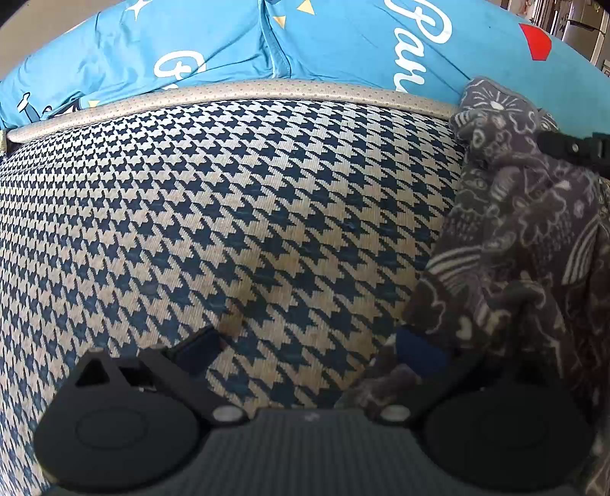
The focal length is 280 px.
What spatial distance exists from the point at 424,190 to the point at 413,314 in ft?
0.348

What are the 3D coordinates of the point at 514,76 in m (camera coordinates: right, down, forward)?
(0.256, -0.236, 0.229)

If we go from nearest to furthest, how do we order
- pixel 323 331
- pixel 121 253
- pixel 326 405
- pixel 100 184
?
pixel 326 405, pixel 323 331, pixel 121 253, pixel 100 184

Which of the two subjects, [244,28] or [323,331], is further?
[244,28]

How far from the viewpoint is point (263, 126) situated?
0.242 metres

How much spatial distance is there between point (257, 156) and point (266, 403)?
0.605 ft

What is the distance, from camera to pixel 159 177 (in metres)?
0.211

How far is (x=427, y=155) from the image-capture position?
22.5 cm

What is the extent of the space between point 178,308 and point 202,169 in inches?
4.69

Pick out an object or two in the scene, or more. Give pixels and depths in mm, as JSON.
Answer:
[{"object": "houndstooth cushion", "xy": [229, 214], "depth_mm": 191}, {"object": "blue backrest", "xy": [343, 42], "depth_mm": 247}]

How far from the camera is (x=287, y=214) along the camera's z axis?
7.53 inches

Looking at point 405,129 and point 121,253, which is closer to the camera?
point 121,253

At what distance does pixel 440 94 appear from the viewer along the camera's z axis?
27.3cm

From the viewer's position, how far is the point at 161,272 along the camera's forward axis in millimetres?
170

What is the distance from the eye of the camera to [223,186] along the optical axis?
8.01 inches

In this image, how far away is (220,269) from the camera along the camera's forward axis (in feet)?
0.563

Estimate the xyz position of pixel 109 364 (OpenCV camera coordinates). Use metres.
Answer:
(-0.061, 0.031, 0.067)

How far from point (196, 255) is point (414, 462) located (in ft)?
0.558
